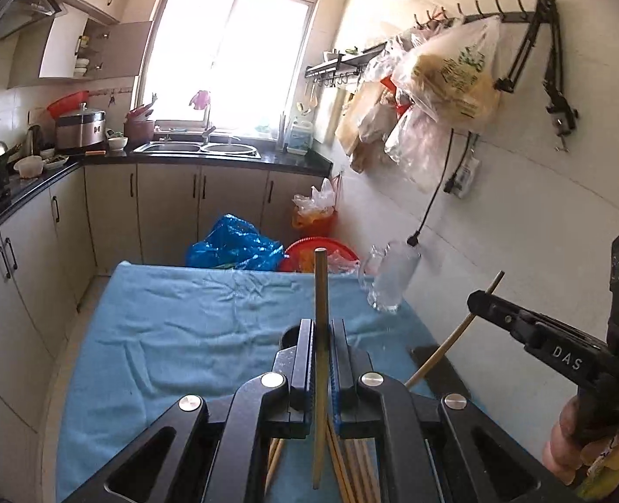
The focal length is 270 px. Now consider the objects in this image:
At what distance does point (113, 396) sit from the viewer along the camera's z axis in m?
0.266

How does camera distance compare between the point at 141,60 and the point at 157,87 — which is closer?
the point at 141,60

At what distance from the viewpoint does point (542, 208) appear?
407 mm

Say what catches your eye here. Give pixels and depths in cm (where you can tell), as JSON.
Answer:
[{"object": "wooden chopstick", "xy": [320, 298]}, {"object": "dark cup", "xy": [287, 342]}, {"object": "blue cloth", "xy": [185, 333], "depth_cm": 41.9}, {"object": "red basin", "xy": [309, 243]}]

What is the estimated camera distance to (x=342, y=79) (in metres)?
1.328

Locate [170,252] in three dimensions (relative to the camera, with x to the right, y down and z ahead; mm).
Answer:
(-841, 3, 1465)

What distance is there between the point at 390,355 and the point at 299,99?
1751 mm

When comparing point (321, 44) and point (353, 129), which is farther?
point (321, 44)

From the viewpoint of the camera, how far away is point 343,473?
259mm

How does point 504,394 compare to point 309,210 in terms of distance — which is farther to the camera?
point 309,210

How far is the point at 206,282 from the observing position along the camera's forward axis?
1.811 ft

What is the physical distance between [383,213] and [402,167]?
0.296 metres

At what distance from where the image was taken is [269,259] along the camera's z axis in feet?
2.654

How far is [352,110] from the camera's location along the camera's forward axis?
43.48 inches

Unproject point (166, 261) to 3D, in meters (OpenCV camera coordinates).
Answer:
(-0.882, 0.058, 1.485)

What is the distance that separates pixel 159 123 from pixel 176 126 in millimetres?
137

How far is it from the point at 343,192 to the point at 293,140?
2.279ft

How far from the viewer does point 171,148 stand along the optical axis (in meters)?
1.372
